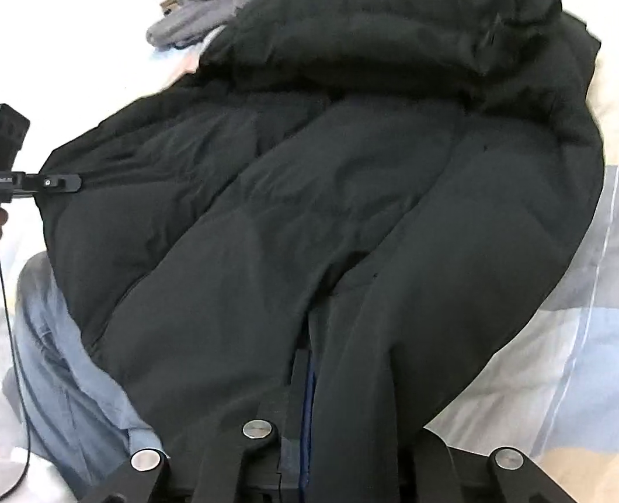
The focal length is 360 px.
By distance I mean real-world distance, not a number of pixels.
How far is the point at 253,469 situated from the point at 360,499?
0.083 ft

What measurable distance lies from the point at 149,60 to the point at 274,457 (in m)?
1.150

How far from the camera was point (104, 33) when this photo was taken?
3.835ft

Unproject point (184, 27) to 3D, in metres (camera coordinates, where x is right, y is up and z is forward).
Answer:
(-0.347, 0.621, 0.808)

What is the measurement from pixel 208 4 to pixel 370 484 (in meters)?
1.043

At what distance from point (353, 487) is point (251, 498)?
23 millimetres

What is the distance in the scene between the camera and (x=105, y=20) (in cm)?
114.8

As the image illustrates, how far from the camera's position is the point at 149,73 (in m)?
0.856

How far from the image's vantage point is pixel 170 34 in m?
0.834

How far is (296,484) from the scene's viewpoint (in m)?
0.065

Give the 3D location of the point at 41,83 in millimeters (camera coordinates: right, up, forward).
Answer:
(-1099, 697, 1043)

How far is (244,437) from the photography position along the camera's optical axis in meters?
0.077

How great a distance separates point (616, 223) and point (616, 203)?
0.023 meters

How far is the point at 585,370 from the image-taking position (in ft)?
0.579

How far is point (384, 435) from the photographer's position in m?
0.076

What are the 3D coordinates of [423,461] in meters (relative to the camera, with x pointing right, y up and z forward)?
(0.026, -0.047, 0.068)

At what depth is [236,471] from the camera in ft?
0.211

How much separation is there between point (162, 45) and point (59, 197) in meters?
0.833
